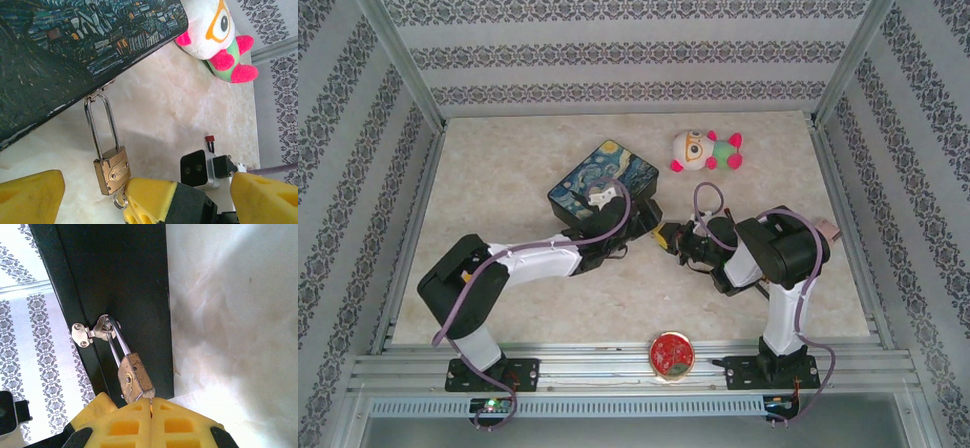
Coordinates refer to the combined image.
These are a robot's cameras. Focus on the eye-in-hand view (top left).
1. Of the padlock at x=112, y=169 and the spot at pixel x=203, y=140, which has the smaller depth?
The padlock at x=112, y=169.
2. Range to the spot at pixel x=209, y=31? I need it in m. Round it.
0.26 m.
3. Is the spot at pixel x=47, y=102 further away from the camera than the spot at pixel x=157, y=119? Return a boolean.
False
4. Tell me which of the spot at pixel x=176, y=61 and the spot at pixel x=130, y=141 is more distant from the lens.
The spot at pixel x=176, y=61.
